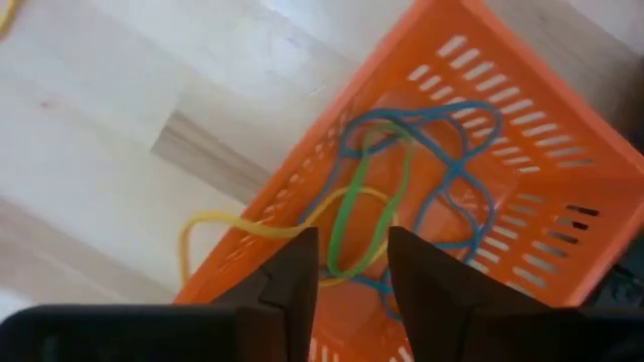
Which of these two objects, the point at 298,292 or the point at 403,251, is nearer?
the point at 298,292

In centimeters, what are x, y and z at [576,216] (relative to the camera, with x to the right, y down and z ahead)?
(10.4, 1.4, 13.3)

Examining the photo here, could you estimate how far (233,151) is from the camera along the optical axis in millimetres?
158

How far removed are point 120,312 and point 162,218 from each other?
5.25 inches

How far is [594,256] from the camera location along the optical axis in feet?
0.39

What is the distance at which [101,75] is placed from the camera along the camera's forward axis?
0.492 ft

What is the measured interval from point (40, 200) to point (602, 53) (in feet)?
0.95

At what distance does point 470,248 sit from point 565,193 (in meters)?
0.05

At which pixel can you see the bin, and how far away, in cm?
[523, 191], 16.4 cm

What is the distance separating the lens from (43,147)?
15.0cm

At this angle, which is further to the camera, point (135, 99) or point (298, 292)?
point (135, 99)

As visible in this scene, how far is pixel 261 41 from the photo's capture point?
156 millimetres

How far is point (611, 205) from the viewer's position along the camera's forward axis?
4.91 inches

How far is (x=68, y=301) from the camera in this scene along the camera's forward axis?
0.510ft

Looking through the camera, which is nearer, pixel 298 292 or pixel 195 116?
pixel 298 292

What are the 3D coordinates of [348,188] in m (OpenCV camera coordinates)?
(0.012, 0.003, 0.162)

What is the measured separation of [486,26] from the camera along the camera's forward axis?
0.357 feet

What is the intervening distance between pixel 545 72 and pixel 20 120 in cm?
21.8

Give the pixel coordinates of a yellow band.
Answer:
[238,223]
